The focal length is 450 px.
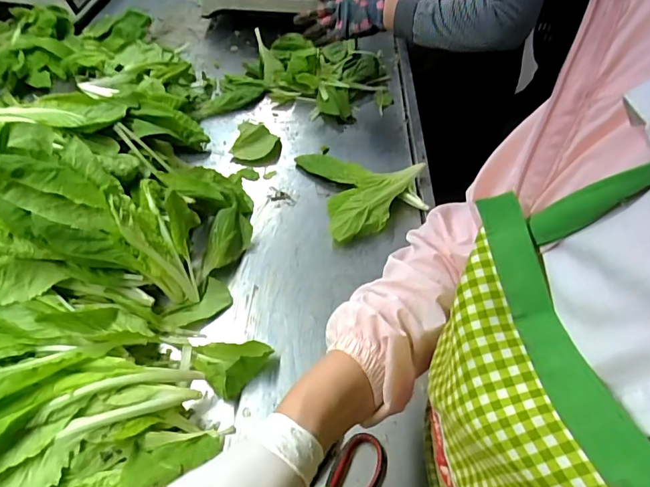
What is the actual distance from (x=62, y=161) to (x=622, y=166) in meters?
0.545

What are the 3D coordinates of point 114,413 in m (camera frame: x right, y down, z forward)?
(-0.195, 0.158, 0.433)

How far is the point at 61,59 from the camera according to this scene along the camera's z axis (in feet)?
2.901

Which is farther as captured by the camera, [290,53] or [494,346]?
[290,53]

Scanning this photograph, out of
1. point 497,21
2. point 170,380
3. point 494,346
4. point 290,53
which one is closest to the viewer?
point 494,346

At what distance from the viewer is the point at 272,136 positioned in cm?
79.4

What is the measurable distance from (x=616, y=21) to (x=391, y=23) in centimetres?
59.0

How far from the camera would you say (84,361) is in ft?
1.463

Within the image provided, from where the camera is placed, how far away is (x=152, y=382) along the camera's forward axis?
46.4 centimetres

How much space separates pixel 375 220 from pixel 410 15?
0.372m

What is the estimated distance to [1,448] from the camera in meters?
0.393

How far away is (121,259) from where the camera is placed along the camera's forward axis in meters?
0.529

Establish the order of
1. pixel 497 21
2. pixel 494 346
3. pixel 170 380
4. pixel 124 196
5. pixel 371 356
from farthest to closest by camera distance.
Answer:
pixel 497 21 → pixel 124 196 → pixel 170 380 → pixel 371 356 → pixel 494 346

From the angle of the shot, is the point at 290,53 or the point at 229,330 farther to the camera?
the point at 290,53

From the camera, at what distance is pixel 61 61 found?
88.8 centimetres

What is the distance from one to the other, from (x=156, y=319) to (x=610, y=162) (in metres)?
0.499

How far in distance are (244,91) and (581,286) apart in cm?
75.0

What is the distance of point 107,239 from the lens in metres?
0.521

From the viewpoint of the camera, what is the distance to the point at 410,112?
0.813 metres

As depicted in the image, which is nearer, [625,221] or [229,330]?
[625,221]

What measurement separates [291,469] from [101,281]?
36.4 centimetres

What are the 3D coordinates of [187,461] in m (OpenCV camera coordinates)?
(-0.126, 0.202, 0.429)

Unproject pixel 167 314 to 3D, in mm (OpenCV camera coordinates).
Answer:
(-195, 88, 574)
